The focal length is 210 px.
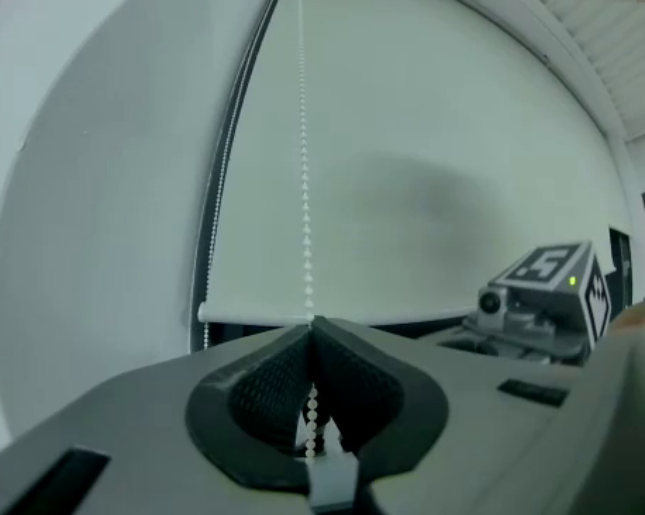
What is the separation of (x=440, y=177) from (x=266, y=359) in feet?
1.122

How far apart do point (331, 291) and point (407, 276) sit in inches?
4.05

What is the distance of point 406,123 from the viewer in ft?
0.970

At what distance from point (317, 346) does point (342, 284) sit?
0.533 feet

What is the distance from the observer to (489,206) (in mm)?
311

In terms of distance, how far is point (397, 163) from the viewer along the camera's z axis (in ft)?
0.937

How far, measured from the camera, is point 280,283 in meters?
0.259

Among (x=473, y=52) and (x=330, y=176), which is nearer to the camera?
(x=330, y=176)

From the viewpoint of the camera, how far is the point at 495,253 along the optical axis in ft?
0.998

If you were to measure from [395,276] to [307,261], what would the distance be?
4.49 inches

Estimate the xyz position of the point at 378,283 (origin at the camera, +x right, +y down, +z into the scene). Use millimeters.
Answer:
(70, 34, 267)

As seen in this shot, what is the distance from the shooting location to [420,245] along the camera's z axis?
11.05 inches

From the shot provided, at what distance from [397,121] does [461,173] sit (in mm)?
138

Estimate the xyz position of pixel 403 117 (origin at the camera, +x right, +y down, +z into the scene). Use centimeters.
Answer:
(14.0, -22.9, 29.6)

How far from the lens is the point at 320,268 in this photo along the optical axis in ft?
0.859

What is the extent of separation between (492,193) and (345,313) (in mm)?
332

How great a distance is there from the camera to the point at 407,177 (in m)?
0.286

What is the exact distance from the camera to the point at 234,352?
75 mm

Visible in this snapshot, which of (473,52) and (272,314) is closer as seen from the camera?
(272,314)

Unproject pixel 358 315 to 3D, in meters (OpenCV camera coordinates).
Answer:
(0.044, 0.072, 0.260)
